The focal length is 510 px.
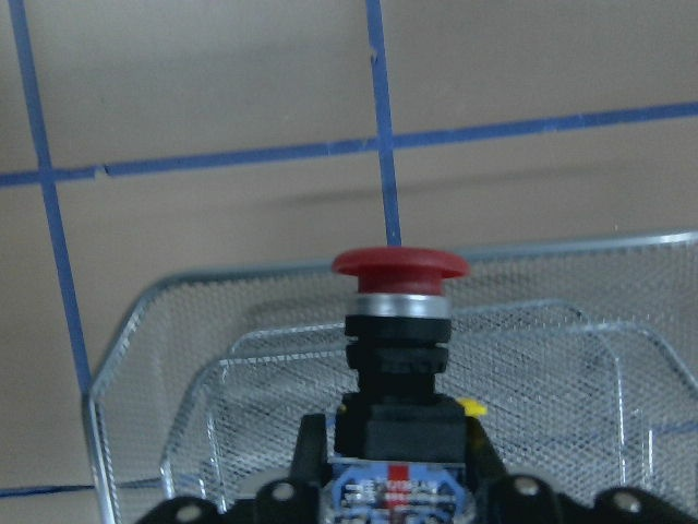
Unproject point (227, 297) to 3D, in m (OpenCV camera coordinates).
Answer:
(-0.090, 0.026, 0.367)

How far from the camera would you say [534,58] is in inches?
13.45

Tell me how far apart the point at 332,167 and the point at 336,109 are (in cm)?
3.9

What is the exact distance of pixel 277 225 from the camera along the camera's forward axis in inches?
14.13

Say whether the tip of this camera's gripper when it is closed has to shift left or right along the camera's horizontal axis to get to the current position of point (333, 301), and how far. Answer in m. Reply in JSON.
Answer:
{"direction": "left", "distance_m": 0.025}

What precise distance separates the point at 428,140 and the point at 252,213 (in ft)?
0.43

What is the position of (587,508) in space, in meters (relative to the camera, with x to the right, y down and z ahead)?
(0.052, 0.054, 0.111)

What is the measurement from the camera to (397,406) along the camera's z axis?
0.454 feet

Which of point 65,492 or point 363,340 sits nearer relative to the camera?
point 363,340

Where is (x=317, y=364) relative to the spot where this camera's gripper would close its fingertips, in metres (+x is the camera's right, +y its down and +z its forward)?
(-0.035, 0.014, 0.195)

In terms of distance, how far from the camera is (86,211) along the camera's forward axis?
358mm

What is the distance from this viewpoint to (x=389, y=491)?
5.30 inches

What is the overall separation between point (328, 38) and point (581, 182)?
20.0 cm

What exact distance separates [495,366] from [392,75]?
0.696ft

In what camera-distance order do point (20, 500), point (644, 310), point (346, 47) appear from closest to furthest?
point (346, 47) < point (644, 310) < point (20, 500)

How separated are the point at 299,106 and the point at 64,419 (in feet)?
0.95

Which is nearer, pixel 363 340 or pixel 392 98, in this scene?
pixel 363 340

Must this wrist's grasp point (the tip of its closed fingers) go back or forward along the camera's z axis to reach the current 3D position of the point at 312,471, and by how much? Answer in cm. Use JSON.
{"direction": "back", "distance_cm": 3.6}

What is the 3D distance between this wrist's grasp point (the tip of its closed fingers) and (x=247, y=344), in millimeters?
219

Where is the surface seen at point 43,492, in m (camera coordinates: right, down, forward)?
(-0.239, 0.179, 0.391)

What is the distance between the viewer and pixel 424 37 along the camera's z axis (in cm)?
34.0

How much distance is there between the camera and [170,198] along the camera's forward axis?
35.6cm

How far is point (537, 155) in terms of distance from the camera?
351 millimetres

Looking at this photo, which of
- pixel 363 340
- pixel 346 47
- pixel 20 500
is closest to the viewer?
pixel 363 340

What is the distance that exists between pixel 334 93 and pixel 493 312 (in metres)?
0.19

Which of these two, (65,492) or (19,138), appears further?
(65,492)

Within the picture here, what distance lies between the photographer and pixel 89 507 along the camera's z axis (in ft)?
1.29
